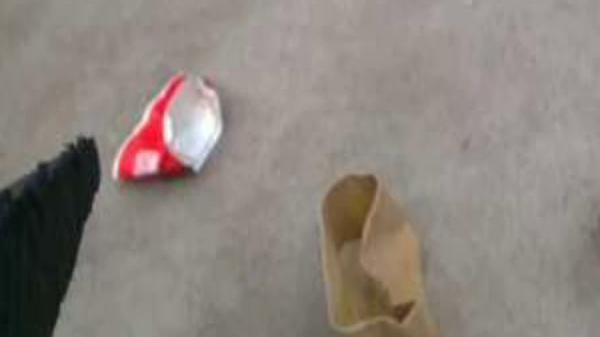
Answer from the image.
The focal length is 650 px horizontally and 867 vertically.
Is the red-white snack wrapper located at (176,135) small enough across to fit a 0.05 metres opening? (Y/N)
N
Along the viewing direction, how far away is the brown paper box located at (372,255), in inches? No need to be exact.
27 inches
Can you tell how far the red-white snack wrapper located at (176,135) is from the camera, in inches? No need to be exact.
32 inches
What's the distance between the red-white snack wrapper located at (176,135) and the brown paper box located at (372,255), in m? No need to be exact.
0.28 metres
